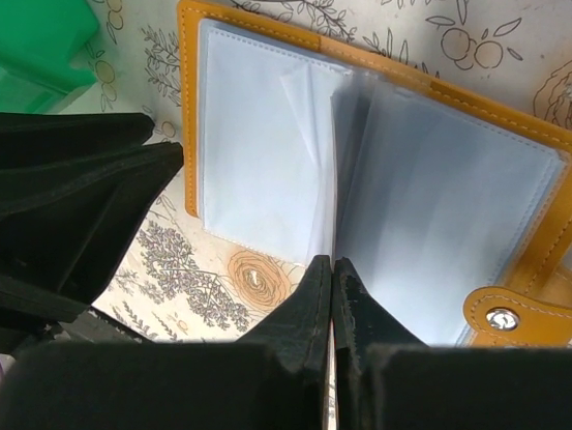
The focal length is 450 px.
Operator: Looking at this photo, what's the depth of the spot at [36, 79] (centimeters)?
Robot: About 18.6 cm
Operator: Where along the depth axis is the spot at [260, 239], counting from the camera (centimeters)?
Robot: About 20.5 cm
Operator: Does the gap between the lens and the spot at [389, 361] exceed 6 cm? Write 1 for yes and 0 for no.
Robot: 0
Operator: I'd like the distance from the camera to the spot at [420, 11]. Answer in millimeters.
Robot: About 133 mm
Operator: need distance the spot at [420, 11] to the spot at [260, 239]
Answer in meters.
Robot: About 0.116 m
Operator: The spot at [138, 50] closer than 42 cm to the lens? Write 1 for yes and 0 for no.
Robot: 1
